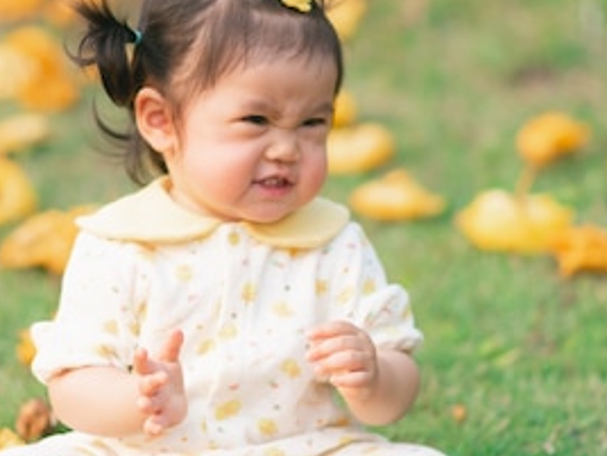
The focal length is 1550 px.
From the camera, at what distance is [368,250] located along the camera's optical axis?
2608 millimetres

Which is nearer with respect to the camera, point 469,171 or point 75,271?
point 75,271

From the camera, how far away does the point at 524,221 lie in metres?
3.72

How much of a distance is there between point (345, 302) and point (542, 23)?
2566 millimetres

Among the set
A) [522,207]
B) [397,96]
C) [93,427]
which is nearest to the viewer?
[93,427]

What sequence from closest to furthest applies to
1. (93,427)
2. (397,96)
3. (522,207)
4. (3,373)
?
(93,427), (3,373), (522,207), (397,96)

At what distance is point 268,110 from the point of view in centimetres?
241

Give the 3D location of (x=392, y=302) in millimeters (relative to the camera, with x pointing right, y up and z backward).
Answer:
(146, -122, -2532)

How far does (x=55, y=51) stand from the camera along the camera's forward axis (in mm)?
4864

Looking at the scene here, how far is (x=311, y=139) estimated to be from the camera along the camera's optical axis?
246 cm

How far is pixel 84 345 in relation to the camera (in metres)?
2.42

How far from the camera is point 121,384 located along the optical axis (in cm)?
235

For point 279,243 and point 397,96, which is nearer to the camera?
point 279,243

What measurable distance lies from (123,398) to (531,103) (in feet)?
8.15

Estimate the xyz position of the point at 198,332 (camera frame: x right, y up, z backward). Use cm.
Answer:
(-17, -17, -250)

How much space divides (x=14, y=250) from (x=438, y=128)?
139 cm

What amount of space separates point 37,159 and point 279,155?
1.99m

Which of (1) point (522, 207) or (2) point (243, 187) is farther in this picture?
(1) point (522, 207)

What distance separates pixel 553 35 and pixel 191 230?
8.47 ft

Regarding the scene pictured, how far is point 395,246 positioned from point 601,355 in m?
0.73

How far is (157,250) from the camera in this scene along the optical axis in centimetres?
251

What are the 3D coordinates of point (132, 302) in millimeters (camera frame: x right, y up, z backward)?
(-274, -120, -2485)

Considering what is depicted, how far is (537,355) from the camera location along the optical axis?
3.27m
